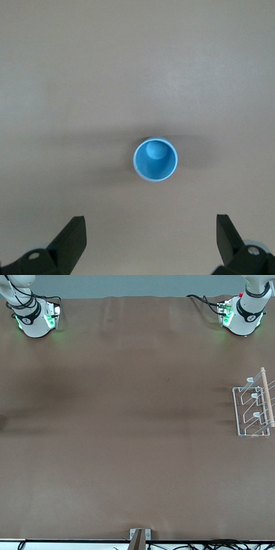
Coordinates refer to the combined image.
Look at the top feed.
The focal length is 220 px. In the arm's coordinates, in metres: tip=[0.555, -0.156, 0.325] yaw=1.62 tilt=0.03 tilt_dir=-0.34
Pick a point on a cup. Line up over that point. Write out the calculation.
Cup: pixel (155, 160)
Going straight down, the gripper lands at: (161, 144)
Error right in the picture ~ -0.013 m
Error up in the picture ~ -0.034 m
Picture right, in the arm's axes = (cos(yaw), sin(yaw)) = (cos(1.62), sin(1.62)) = (-0.049, 0.999)
Picture up, in the arm's axes = (-sin(yaw), cos(yaw)) = (-0.999, -0.049)
Move = error right * picture right + error up * picture up = -0.013 * (-0.049, 0.999) + (-0.034) * (-0.999, -0.049) = (0.035, -0.011) m
Goal = tip + move = (0.555, -0.156) + (0.035, -0.011) = (0.590, -0.167) m
Length of the move = sqrt(0.035**2 + (-0.011)**2) = 0.037 m
Lined up already (within 0.02 m)? 0.037 >= 0.02, so no
